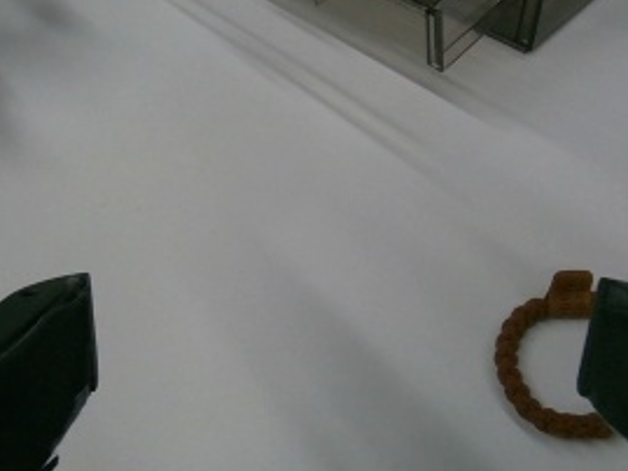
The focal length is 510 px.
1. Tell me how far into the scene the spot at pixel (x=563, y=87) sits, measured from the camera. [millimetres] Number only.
243
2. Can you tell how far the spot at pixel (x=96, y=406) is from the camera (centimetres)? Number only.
20.4
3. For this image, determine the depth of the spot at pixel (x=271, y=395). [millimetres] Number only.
194
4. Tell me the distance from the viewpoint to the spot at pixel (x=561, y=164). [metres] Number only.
0.222
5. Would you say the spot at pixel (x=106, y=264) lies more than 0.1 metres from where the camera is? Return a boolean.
True
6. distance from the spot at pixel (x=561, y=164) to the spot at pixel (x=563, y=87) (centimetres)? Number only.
4.5
